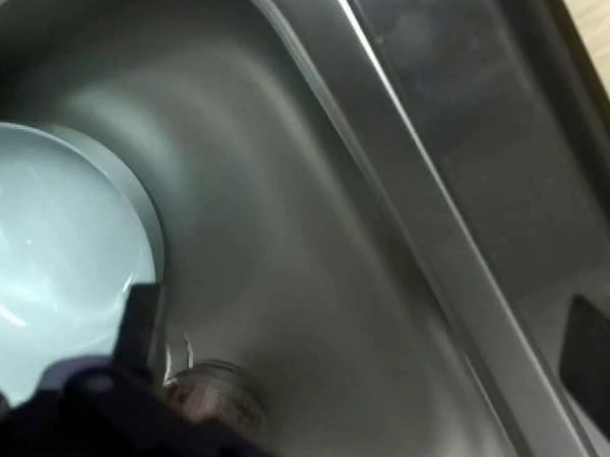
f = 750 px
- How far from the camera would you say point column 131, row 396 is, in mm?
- 110 millimeters.
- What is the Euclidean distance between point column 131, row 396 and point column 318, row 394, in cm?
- 40.4 centimeters.
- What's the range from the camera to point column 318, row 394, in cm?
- 50.3 centimeters.
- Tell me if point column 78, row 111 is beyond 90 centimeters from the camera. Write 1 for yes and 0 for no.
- 0
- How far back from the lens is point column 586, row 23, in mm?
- 289 millimeters.
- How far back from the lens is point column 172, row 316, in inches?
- 19.6 inches.
